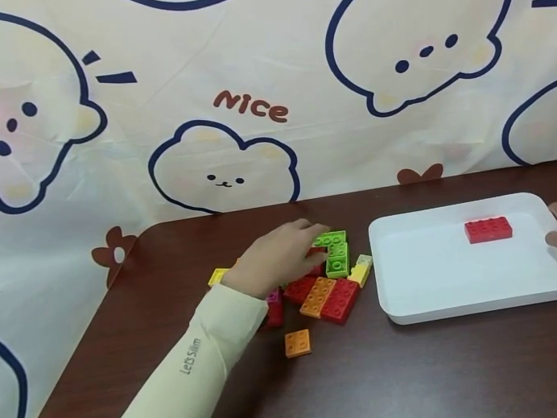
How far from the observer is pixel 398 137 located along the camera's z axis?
615mm

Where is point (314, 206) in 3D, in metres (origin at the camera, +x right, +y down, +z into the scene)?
(0.069, -0.006, 0.739)

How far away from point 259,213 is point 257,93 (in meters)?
0.29

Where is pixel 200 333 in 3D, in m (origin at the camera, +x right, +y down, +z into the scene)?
(-0.075, 0.139, 0.428)

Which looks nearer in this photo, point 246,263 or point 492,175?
point 246,263

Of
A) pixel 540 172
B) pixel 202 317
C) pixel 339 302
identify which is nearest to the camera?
pixel 202 317

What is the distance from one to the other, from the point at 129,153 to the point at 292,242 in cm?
35.3

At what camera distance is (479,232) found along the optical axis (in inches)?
20.98

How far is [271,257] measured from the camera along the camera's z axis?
0.47m

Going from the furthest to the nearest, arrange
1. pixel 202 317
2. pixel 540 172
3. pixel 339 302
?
pixel 540 172, pixel 339 302, pixel 202 317

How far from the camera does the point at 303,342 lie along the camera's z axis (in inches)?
20.12

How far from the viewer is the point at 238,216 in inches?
30.59

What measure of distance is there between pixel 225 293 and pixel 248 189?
1.030 feet

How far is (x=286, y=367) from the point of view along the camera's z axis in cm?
51.3

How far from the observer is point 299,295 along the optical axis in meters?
0.57

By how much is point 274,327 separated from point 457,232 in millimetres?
306

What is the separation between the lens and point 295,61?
0.51 metres

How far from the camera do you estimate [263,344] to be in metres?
0.55

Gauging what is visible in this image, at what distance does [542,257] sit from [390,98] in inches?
13.30

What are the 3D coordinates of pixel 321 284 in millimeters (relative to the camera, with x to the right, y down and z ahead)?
(62, 121, 563)

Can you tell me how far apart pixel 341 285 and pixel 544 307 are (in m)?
0.27

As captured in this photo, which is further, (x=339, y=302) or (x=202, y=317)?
(x=339, y=302)

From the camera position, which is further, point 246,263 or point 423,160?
point 423,160
